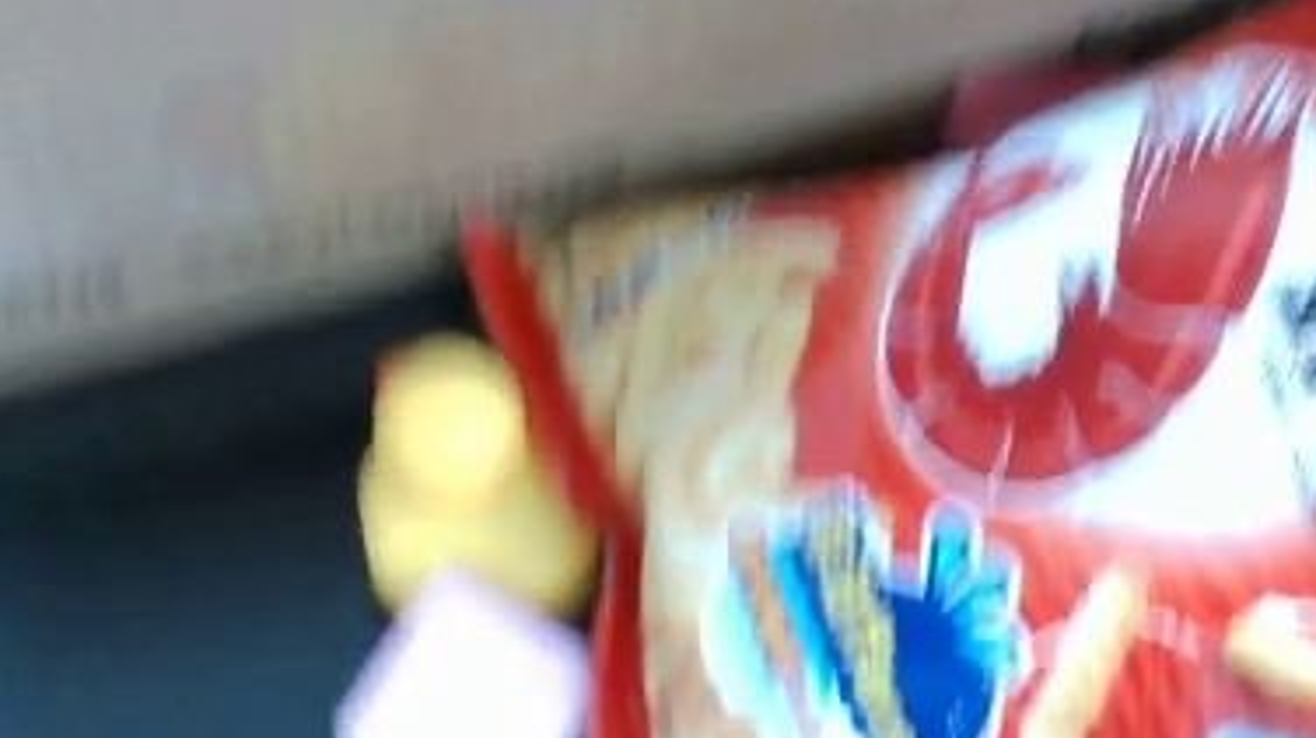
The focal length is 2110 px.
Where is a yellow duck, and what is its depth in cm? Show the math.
Position in the image: (456, 494)
Endpoints: (475, 575), (484, 348)
Span in the image = sqrt((484 - 475)^2 + (575 - 348)^2) = 227 px
Physical span: about 4.5 cm
Distance from the camera = focal length * physical span / span in the image = 2110 * 4.5 / 227 = 41.8 cm
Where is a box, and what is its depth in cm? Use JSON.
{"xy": [131, 64], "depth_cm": 36.9}
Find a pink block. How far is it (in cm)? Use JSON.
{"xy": [467, 704], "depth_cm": 38.4}
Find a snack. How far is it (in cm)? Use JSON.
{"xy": [957, 442], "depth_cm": 36.4}
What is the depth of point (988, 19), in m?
0.445
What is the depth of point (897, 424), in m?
0.367
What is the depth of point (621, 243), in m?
0.425
